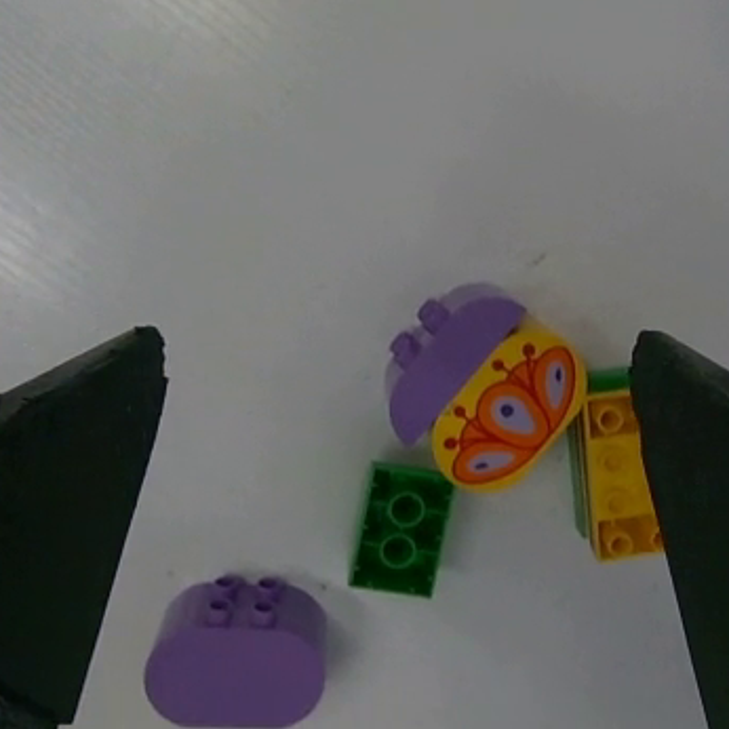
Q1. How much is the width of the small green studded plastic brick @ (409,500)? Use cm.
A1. 3.0 centimetres

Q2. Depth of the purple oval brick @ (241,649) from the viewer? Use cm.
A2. 28.8 centimetres

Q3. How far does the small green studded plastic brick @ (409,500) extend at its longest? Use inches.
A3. 1.8 inches

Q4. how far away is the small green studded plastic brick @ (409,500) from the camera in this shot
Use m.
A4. 0.304 metres

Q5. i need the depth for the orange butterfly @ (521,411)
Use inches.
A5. 11.4 inches

